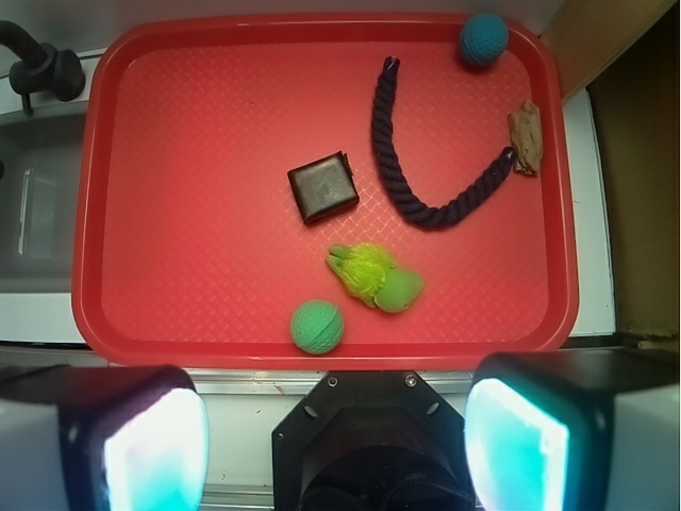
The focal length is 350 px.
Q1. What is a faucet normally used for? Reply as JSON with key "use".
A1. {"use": "dispensing water"}

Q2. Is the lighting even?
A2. No, there are very bright, cyan-tinted glowing areas at the bottom left and right, while the rest is more dimly lit.

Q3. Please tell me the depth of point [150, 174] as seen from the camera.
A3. ~31.0cm

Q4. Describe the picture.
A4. A robot gripper's view looks down on a red tray holding a dark rope, a blue ball, a green ball, a dark wallet-like item, a fuzzy green toy and a crumpled brown item, with part of a sink to the left.

